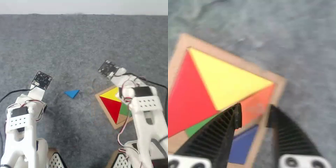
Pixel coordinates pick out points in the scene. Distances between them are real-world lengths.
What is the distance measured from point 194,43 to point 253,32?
62mm

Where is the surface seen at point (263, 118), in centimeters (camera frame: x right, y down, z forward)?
(1.4, 4.2, 19.0)

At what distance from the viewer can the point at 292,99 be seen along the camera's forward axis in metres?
0.200

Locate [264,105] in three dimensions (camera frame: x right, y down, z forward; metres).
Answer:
(0.015, 0.026, 0.187)

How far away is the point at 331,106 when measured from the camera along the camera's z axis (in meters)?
0.221

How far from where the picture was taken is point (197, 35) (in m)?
0.156

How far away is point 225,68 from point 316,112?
0.449ft

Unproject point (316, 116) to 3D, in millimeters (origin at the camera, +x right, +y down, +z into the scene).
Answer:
(88, 44, 215)

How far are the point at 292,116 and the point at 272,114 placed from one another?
0.297 feet

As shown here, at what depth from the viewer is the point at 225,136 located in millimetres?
95

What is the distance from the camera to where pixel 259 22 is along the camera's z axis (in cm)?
17.3

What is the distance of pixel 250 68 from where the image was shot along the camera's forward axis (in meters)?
0.176

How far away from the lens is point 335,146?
0.770 feet

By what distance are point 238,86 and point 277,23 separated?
8.5 cm

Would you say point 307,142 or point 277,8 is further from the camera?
point 277,8

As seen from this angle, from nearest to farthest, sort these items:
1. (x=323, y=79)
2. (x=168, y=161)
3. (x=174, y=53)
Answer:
(x=168, y=161), (x=174, y=53), (x=323, y=79)

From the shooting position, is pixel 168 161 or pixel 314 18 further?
pixel 314 18

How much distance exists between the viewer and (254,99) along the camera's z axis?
18.2 cm

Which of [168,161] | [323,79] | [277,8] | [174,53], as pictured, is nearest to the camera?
[168,161]

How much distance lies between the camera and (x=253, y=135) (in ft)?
0.619

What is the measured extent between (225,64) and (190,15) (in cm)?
5.6

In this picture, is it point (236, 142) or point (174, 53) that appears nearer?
point (174, 53)

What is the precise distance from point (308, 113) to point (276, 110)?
102mm
